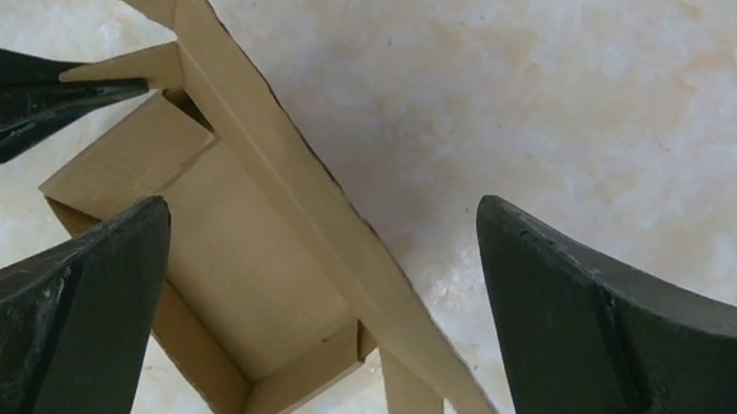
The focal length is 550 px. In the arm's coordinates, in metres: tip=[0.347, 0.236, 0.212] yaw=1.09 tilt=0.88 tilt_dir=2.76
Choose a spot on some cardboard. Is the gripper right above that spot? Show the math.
Cardboard: pixel (287, 294)
Spot straight below the gripper: (331, 201)
Error right in the image ≈ -0.049 m
Error up in the image ≈ -0.082 m
Image right, in the arm's axes = (cos(yaw), sin(yaw)) = (cos(1.09), sin(1.09)) = (0.462, 0.887)
Image up, in the arm's axes = (-sin(yaw), cos(yaw)) = (-0.887, 0.462)
Move = error right · image right + error up · image up = -0.049 · (0.462, 0.887) + (-0.082) · (-0.887, 0.462) = (0.050, -0.081) m
Target = tip + move = (0.347, 0.236) + (0.050, -0.081) = (0.397, 0.155) m
Distance to move = √(0.050² + (-0.081)²) = 0.095 m
Lined up (within 0.02 m)? 0.095 ≥ 0.02, so no
